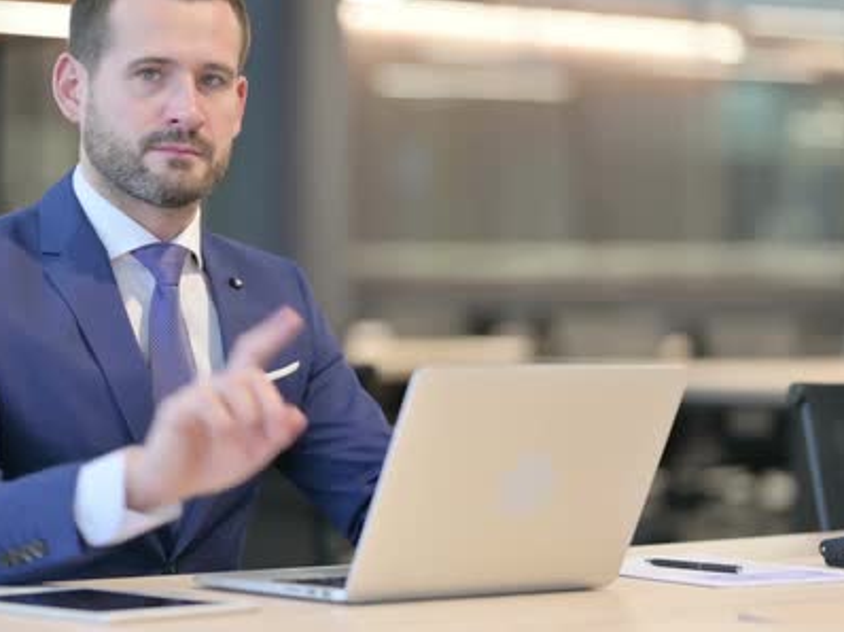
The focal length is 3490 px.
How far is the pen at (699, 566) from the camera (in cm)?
383.2
